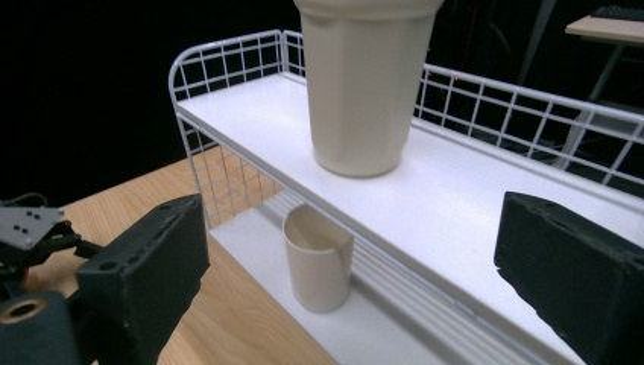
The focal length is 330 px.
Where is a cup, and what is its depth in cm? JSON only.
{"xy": [318, 241], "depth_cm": 36.3}
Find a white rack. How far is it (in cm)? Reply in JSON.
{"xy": [427, 206], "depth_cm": 21.6}
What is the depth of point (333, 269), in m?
0.313
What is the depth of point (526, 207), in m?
0.079
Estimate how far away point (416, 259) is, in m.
0.179
